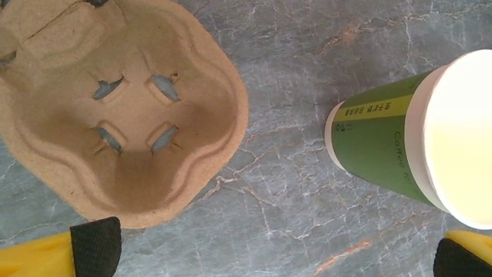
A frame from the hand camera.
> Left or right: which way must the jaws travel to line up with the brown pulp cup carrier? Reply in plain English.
Confirmed: left.
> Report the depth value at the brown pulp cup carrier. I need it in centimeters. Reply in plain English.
The brown pulp cup carrier sits about 20.2cm away.
